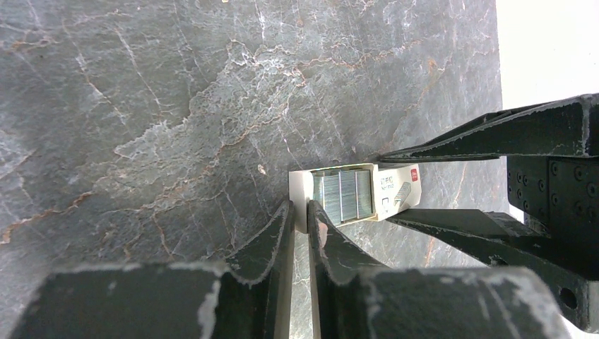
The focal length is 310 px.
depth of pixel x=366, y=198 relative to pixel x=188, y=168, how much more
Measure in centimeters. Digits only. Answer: 5.5
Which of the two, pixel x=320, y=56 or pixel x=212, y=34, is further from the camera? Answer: pixel x=320, y=56
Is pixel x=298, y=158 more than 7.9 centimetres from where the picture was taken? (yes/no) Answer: yes
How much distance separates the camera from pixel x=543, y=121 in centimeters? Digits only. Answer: 12.2
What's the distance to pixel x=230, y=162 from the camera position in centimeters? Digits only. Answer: 13.0
